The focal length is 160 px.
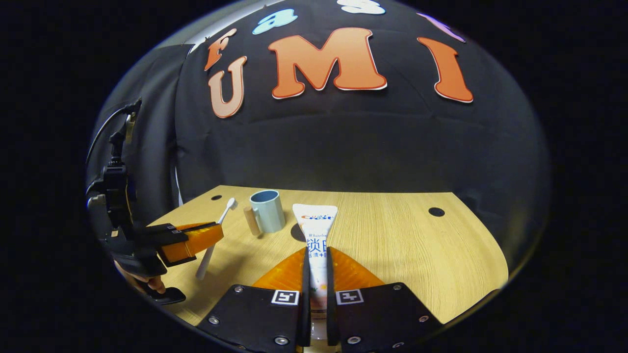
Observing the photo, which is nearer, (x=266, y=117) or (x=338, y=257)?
(x=338, y=257)

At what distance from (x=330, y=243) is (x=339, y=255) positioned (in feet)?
0.743

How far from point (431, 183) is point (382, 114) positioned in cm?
31.5

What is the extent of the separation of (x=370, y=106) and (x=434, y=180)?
350 mm

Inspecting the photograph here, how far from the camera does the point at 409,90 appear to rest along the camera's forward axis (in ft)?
1.008

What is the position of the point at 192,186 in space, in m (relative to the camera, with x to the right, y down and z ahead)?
(-0.748, 0.041, 0.738)

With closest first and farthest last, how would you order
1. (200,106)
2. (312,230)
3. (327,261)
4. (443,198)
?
(327,261)
(312,230)
(443,198)
(200,106)

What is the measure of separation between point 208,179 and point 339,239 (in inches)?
31.57

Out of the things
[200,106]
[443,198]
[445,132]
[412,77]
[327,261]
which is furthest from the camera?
[200,106]

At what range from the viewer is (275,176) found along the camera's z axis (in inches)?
24.78

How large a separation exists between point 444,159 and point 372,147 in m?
0.256

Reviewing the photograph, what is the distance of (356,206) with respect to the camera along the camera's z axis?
0.471 metres

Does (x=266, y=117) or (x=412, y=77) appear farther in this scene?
(x=266, y=117)

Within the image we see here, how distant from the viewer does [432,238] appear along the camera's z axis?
27.6 centimetres

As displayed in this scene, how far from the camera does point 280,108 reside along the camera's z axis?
469mm

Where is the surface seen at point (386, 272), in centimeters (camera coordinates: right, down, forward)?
(13.4, 19.7, 22.6)

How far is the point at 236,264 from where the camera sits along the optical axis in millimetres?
267

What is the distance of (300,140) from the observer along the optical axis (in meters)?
0.511

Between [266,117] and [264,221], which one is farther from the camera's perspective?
[266,117]

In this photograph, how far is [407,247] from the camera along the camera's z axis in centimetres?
27.5

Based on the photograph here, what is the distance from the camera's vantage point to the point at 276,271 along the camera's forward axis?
94mm

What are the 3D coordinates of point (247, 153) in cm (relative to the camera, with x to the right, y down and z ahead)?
(-29.1, -13.3, 61.7)

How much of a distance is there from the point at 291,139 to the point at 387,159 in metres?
0.329
